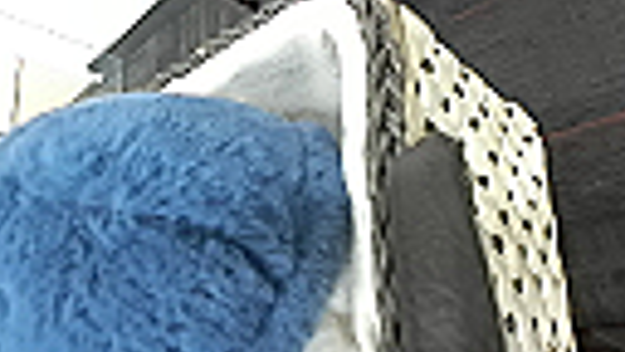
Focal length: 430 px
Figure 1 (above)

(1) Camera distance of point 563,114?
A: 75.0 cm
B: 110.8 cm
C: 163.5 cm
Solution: A
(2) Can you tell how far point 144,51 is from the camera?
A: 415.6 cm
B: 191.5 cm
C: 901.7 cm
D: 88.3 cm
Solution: B
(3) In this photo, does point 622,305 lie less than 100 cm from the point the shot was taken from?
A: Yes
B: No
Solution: A
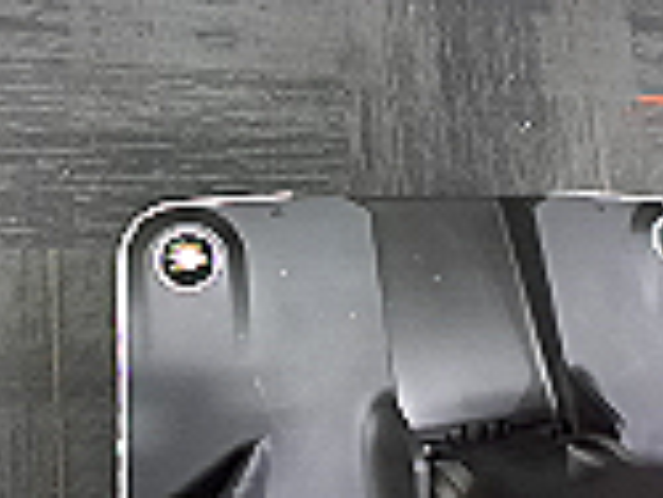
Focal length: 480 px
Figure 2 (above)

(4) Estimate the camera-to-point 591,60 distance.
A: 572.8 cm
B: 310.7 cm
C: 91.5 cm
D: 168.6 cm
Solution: C
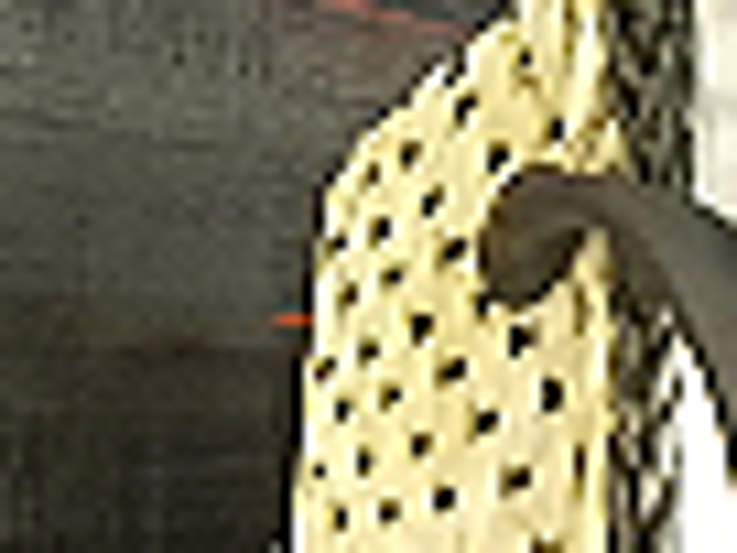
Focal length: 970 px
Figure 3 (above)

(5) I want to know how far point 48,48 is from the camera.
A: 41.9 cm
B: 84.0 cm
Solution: B
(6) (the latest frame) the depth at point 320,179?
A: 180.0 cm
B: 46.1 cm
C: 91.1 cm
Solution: C
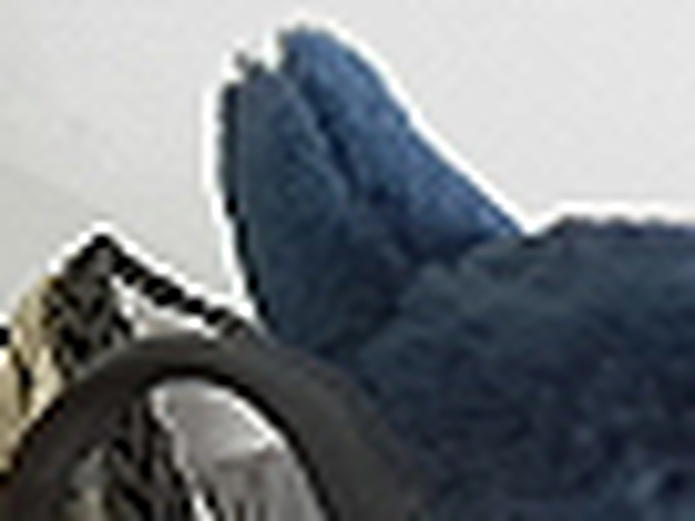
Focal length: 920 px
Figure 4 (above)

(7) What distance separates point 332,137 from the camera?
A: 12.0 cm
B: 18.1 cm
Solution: B
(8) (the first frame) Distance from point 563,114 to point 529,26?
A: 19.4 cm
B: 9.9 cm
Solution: A
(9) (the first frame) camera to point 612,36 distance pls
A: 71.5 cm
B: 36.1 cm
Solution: A
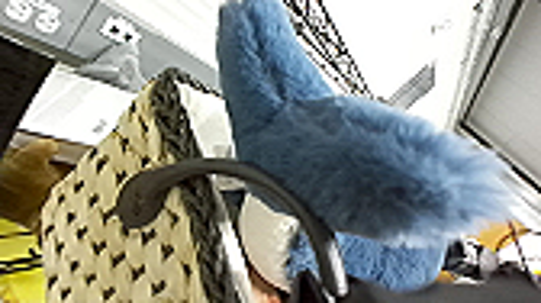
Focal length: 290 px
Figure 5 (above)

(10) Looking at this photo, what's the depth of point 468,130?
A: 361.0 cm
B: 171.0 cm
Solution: A
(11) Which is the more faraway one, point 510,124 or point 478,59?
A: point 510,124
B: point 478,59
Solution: A
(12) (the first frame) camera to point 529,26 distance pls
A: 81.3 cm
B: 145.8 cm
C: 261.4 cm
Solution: A
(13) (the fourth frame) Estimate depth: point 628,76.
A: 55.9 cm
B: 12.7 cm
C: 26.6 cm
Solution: A
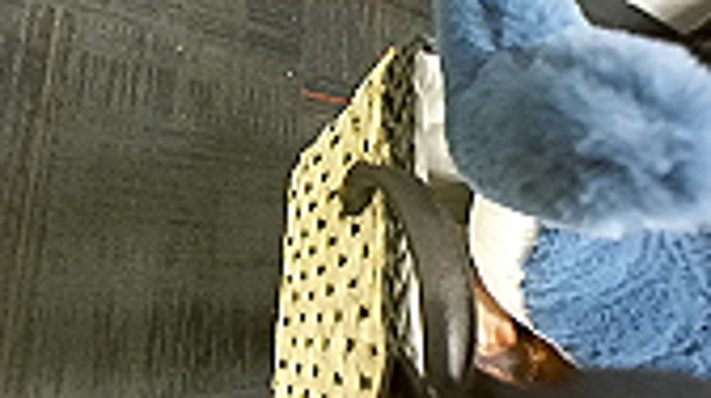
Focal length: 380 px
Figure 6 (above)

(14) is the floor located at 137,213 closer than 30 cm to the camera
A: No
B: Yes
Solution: A
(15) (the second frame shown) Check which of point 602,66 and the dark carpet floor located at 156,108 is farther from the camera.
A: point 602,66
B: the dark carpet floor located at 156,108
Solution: A
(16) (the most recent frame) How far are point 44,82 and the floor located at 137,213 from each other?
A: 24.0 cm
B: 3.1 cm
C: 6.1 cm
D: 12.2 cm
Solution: A
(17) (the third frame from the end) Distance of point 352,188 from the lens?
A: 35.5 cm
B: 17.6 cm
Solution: B
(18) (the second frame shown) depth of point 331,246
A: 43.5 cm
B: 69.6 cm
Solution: A
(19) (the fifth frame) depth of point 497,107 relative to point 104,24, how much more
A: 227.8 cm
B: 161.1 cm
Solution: A
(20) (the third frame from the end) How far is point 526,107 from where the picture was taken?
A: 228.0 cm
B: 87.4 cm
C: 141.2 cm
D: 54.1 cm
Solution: D
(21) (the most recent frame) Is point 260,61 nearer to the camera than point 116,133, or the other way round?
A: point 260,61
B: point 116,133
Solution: B
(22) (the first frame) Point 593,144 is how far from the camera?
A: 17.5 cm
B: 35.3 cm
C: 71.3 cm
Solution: C
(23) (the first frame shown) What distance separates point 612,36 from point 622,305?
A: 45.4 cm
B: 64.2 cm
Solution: A
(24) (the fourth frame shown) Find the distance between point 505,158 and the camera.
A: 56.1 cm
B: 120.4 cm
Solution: A
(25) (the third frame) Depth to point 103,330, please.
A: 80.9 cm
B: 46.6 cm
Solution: A
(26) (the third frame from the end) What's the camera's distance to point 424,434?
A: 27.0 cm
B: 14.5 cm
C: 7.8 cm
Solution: B
